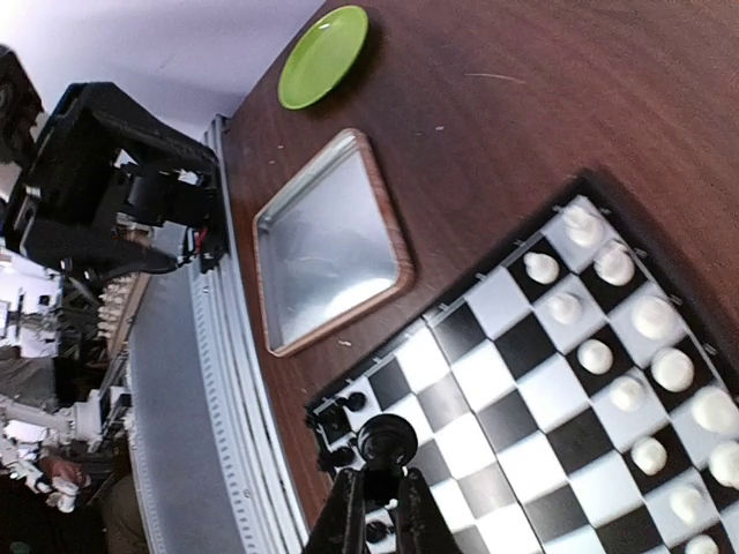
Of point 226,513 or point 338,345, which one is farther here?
point 226,513

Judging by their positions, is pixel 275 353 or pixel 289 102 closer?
pixel 275 353

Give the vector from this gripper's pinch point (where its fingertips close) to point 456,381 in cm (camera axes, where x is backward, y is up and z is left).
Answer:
(-14.2, -1.2, -4.8)

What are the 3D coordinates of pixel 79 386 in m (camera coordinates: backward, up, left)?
(-2.220, -0.817, 2.167)

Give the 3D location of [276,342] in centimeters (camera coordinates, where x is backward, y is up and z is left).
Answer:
(-37.0, -6.6, 9.6)

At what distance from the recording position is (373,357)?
0.923 ft

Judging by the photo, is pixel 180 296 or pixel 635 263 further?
pixel 180 296

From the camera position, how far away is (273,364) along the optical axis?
0.385 m

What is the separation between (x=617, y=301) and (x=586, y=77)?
160 mm

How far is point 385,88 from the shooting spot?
35.5cm

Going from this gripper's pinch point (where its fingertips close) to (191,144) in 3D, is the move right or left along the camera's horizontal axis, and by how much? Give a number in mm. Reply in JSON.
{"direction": "left", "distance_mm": 94}

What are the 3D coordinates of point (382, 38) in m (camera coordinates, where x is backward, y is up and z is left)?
(-0.377, 0.258, -0.008)

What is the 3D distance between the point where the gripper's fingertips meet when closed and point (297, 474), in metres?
0.287

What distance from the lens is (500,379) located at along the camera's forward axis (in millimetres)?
215

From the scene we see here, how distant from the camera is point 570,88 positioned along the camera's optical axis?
9.09 inches

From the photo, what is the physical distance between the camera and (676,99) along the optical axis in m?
0.180

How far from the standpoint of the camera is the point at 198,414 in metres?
0.474

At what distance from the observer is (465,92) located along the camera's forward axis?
0.291m

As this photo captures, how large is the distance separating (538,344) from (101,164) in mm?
269

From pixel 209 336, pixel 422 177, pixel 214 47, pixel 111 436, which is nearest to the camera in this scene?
pixel 422 177

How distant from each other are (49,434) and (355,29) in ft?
3.804

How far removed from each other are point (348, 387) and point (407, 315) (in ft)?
0.232

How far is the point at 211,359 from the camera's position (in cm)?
46.7

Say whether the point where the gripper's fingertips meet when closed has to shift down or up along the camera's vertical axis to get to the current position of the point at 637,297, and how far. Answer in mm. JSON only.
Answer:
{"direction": "up", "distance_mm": 43}

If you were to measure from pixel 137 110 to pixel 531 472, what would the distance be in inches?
11.24

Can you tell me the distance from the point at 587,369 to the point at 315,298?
24.3cm

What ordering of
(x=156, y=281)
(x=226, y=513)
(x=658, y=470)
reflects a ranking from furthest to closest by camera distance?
(x=156, y=281) → (x=226, y=513) → (x=658, y=470)
